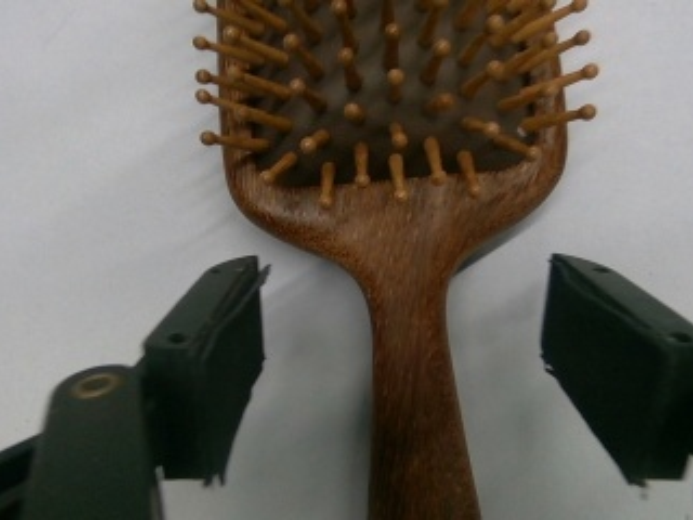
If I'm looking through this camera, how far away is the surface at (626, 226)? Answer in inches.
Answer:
4.7 in
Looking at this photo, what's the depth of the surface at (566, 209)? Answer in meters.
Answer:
0.120 m
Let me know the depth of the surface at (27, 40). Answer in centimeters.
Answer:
13.9 cm
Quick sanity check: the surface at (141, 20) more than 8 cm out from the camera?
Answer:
yes
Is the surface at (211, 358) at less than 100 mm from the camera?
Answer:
yes
